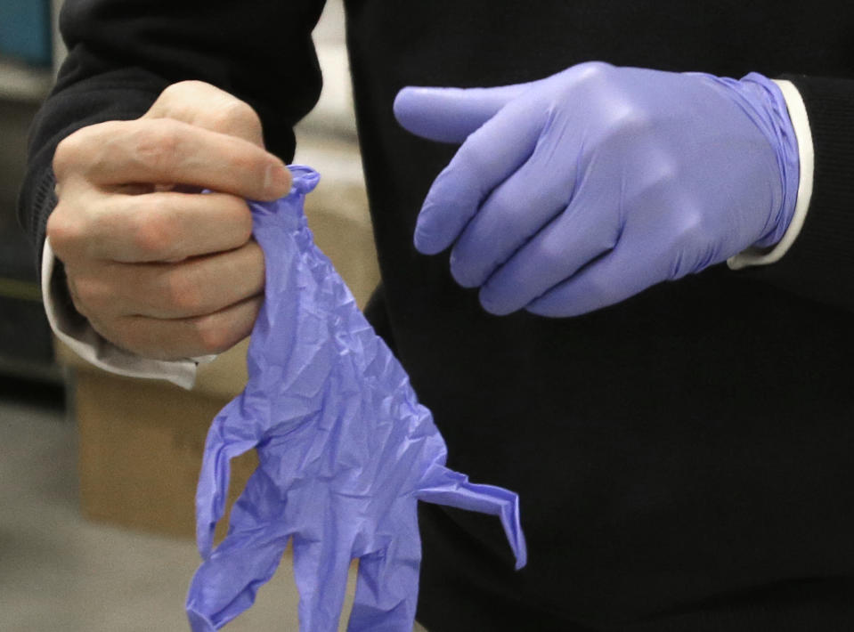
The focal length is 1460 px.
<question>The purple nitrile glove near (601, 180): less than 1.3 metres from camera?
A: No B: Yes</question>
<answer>B: Yes</answer>
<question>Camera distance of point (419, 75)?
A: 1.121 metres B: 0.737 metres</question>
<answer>B: 0.737 metres</answer>
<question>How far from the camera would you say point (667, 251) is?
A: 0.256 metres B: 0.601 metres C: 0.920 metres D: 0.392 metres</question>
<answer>B: 0.601 metres</answer>
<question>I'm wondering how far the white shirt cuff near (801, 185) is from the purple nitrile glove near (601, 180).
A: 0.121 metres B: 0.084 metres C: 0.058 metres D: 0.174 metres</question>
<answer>B: 0.084 metres</answer>
